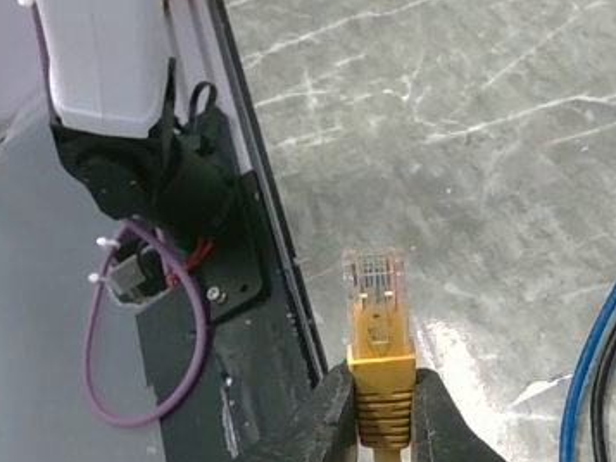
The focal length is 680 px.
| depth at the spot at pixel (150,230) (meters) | 0.538 |
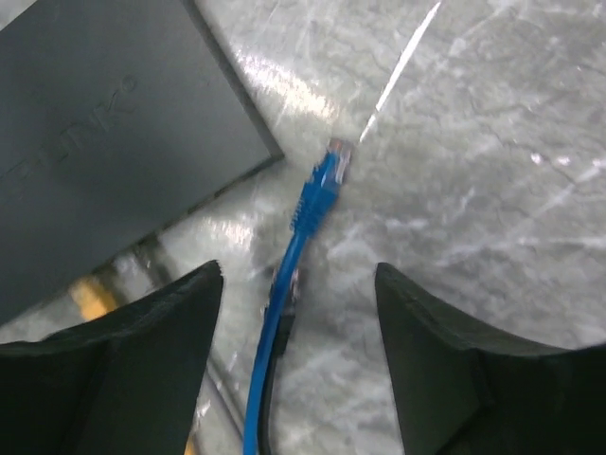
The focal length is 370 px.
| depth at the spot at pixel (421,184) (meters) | 0.163 |
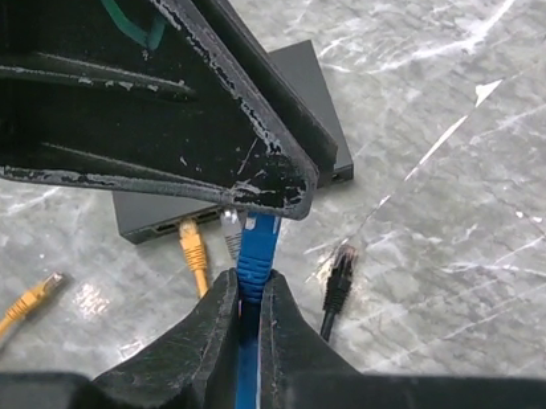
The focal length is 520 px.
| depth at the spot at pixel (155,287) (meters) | 0.349 |
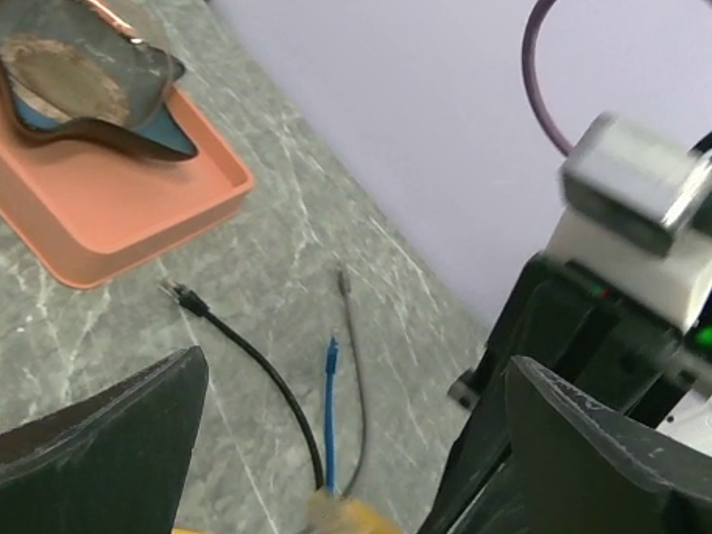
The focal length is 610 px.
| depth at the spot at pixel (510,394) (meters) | 0.142 |
